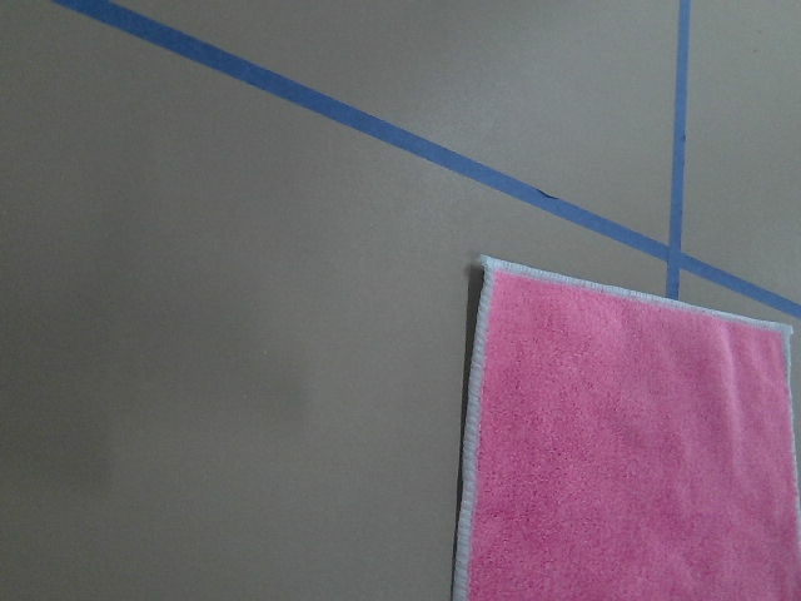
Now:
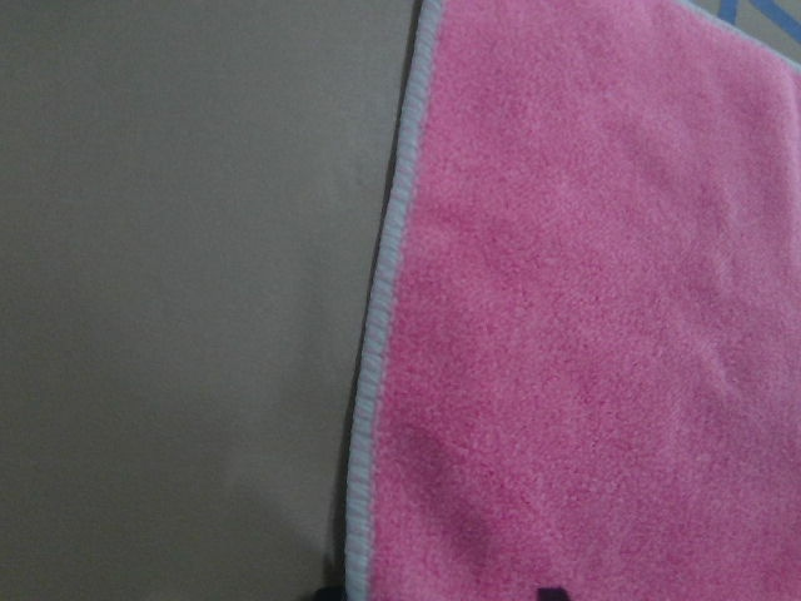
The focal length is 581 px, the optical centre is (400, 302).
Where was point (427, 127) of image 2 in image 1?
[480, 454]
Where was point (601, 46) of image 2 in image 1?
[588, 356]
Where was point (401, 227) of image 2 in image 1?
[469, 527]
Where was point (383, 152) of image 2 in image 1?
[453, 477]
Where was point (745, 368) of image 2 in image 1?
[704, 563]
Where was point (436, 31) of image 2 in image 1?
[479, 383]
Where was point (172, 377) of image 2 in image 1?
out of view
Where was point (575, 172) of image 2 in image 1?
[577, 454]
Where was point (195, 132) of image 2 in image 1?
[342, 501]
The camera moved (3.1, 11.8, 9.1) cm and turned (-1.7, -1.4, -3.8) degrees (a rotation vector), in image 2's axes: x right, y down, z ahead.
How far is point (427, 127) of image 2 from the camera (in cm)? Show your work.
Same point in image 1: (480, 454)
Lens distortion: small
Without the rotation = (480, 454) rotated by (1.7, 1.4, 3.8) degrees = (484, 442)
Parallax in y = 442 − 127 = 315 px
Pixels from centre = 442 − 302 = 140 px
Depth = (focal length × move down − pixels from centre × move ahead) / parallax = (581 × 11.8 − 140 × 9.1) / 315 = (6855.8 − 1274) / 315 = 5581.8 / 315 = 17.7 cm
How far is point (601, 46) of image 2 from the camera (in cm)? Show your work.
Same point in image 1: (588, 356)
Lens distortion: small
Without the rotation = (588, 356) rotated by (1.7, 1.4, 3.8) degrees = (600, 352)
Parallax in y = 352 − 46 = 306 px
Pixels from centre = 352 − 302 = 50 px
Depth = (focal length × move down − pixels from centre × move ahead) / parallax = (581 × 11.8 − 50 × 9.1) / 306 = (6855.8 − 455) / 306 = 6400.8 / 306 = 20.9 cm
